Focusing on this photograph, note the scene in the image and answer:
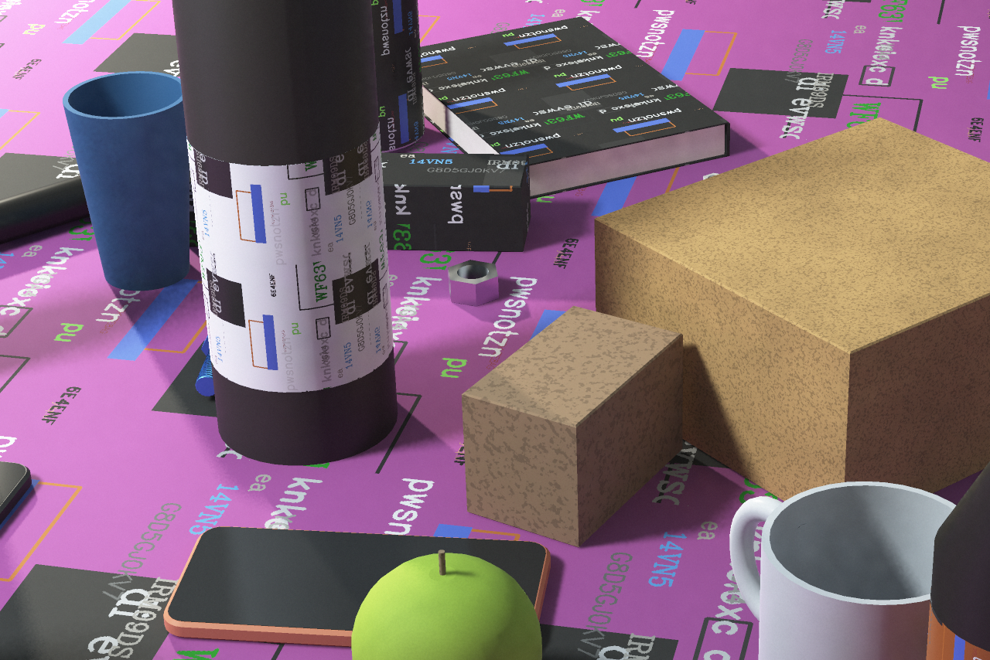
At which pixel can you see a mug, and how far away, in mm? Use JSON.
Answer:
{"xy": [843, 559], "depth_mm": 894}

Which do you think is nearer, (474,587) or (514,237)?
(474,587)

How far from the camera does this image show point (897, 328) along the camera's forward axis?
97.3cm

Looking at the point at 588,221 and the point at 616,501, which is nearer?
the point at 616,501

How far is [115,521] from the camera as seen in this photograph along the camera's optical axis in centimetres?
103.4

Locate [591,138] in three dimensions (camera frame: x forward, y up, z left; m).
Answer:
(1.343, 0.114, -0.057)

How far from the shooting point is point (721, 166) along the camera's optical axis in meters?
1.36

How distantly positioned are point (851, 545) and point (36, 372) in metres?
0.47

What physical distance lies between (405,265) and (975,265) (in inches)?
13.88

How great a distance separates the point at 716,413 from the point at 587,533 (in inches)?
3.63

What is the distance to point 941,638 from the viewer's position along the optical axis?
0.74 meters

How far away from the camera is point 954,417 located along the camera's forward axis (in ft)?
3.34

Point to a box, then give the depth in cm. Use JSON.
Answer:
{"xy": [573, 424], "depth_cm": 97.2}

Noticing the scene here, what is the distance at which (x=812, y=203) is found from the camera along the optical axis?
108.7 centimetres

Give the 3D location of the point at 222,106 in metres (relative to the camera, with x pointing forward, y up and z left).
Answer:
(0.990, 0.098, 0.119)

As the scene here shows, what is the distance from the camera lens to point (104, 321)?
120.8cm

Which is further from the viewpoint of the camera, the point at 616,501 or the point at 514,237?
the point at 514,237

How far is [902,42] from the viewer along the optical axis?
1523 millimetres

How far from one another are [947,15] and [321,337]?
2.272 ft
